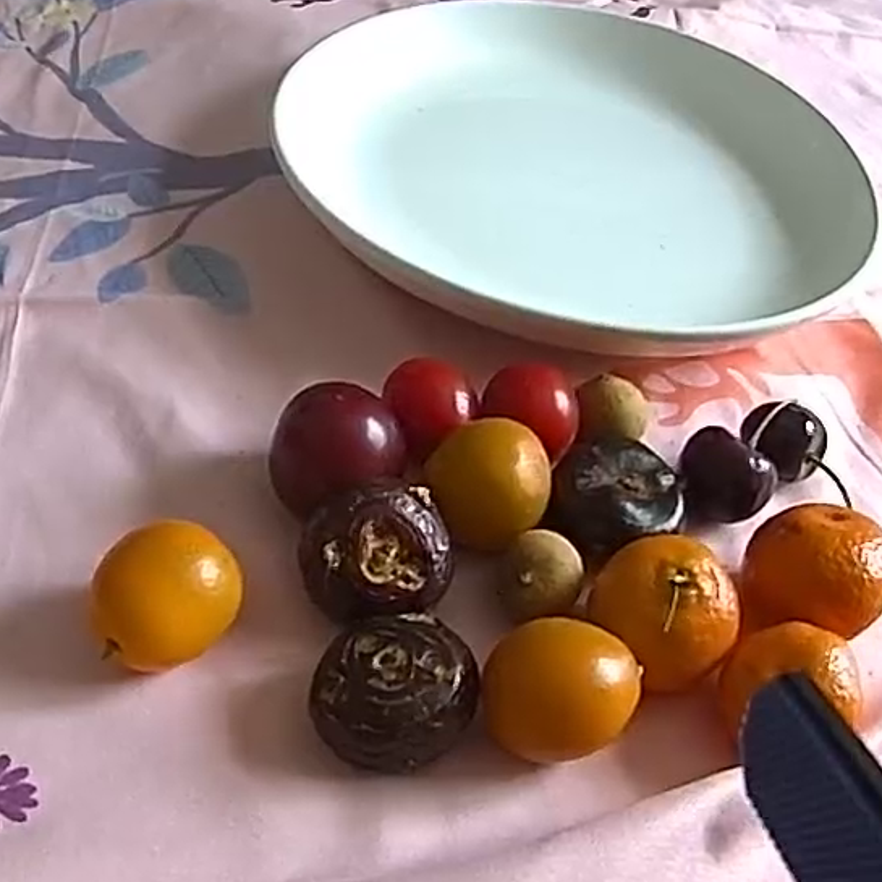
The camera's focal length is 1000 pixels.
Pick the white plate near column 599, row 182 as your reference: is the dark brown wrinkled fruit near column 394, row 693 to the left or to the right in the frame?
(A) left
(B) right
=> A
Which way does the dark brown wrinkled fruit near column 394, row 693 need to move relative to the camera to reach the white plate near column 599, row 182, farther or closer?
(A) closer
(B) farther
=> B
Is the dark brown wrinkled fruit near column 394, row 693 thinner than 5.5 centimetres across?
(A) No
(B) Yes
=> B
